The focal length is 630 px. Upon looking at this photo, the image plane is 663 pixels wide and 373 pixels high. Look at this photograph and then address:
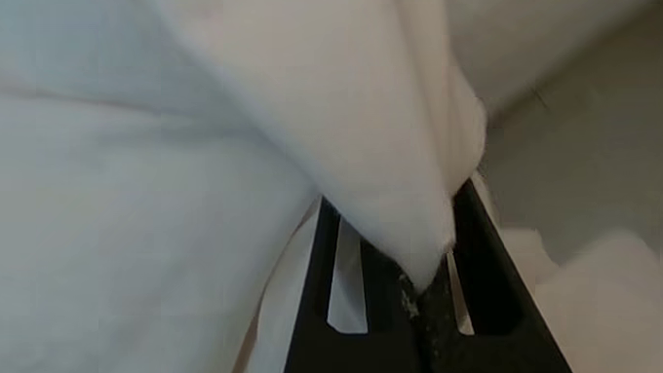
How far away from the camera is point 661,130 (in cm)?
81.9

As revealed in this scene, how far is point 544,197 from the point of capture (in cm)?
86.7

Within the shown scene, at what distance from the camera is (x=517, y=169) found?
0.877 meters

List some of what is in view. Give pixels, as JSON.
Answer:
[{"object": "duvet", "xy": [349, 69]}]

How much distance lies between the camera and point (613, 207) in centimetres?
85.3
